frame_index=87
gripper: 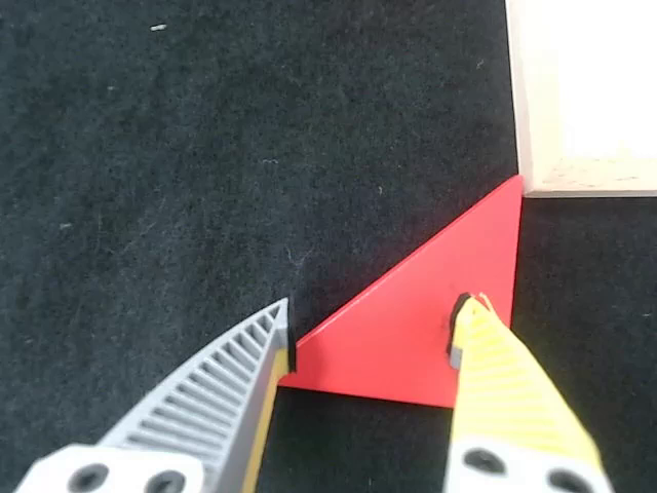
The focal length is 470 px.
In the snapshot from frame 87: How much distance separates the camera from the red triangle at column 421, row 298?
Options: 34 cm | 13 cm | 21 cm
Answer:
13 cm
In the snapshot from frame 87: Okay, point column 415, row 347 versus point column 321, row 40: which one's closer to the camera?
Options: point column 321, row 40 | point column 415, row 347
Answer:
point column 415, row 347
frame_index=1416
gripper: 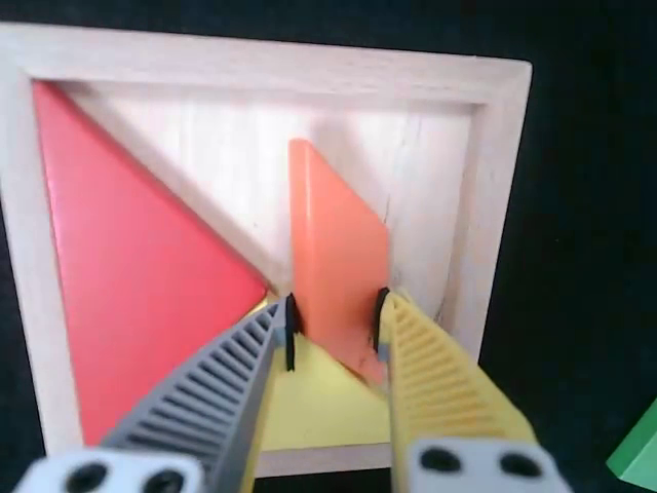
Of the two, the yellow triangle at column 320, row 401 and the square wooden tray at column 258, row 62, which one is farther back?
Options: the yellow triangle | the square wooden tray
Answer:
the yellow triangle
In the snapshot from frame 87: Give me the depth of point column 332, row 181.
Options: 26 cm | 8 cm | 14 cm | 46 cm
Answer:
14 cm
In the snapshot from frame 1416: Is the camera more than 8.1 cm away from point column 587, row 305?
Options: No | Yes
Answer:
Yes
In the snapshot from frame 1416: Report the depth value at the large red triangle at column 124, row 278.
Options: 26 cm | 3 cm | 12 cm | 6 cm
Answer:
12 cm
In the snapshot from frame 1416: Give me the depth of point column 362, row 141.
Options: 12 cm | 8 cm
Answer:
12 cm
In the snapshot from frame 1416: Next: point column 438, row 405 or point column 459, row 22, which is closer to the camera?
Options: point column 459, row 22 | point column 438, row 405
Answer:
point column 438, row 405
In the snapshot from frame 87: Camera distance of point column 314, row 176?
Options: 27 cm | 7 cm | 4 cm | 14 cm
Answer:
14 cm
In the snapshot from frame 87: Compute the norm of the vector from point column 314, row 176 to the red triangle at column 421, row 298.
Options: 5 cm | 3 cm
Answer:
5 cm
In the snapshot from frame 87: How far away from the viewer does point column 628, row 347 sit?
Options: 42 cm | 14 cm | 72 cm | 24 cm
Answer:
14 cm
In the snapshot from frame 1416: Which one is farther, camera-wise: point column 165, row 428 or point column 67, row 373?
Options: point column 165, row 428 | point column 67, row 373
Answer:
point column 67, row 373
